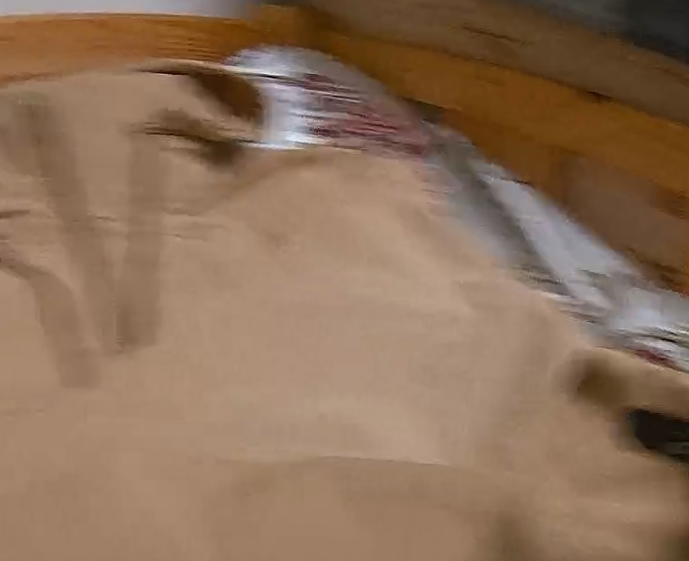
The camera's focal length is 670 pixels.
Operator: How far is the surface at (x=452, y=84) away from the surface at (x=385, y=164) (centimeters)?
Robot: around 17.2 cm
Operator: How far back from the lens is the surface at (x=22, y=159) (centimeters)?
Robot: around 41.4 cm
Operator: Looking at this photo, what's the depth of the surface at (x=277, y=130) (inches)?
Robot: around 21.5 in
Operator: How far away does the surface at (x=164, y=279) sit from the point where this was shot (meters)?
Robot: around 0.400 m
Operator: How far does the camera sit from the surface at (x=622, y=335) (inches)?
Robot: around 18.0 in
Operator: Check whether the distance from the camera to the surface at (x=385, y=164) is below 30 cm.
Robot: no
